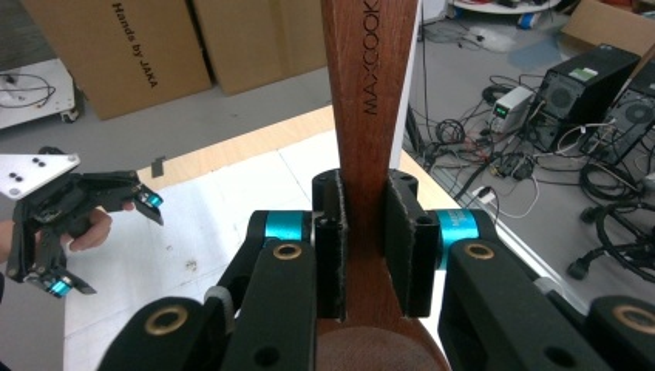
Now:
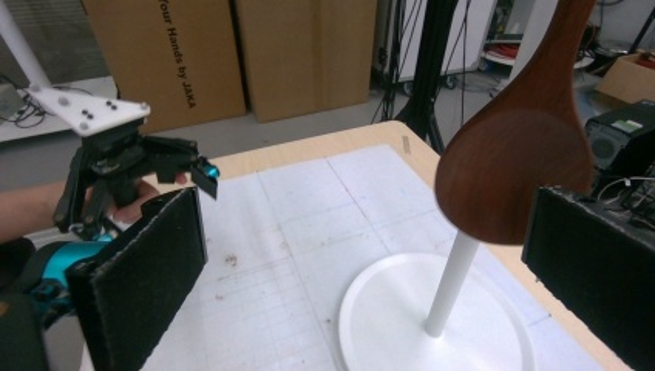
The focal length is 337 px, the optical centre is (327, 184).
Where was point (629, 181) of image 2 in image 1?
[584, 128]
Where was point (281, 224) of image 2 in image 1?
[237, 224]
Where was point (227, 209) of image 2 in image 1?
[186, 214]
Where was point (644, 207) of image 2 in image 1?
[600, 151]
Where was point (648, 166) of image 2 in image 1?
[602, 113]
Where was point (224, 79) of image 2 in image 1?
[184, 53]
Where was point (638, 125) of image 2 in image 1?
[594, 73]
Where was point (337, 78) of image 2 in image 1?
[301, 41]
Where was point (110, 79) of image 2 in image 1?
[60, 63]
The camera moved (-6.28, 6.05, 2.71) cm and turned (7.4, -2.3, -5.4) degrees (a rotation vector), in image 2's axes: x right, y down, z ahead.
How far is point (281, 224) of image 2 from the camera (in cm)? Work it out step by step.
Same point in image 1: (237, 224)
Lens distortion: small
Without the rotation = (237, 224) rotated by (-7.4, 2.3, 5.4) degrees = (244, 260)
Shift in x = 244 - 281 = -37 px
Pixels from centre = 244 - 327 = -83 px
Depth = (focal length × move right - pixels from centre × move ahead) / shift = (337 × (-6.28) - (-83) × 2.71) / (-37) = (-2116.36 - (-224.93)) / (-37) = -1891.43 / (-37) = 51.1 cm
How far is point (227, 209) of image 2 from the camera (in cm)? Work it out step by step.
Same point in image 1: (186, 214)
Lens distortion: small
Without the rotation = (186, 214) rotated by (-7.4, 2.3, 5.4) degrees = (195, 245)
Shift in y = 245 - 209 = 36 px
Pixels from centre = 245 - 184 = 61 px
Depth = (focal length × move down - pixels from centre × move ahead) / shift = (337 × 6.05 - 61 × 2.71) / 36 = (2038.85 - 165.31) / 36 = 1873.54 / 36 = 52.0 cm
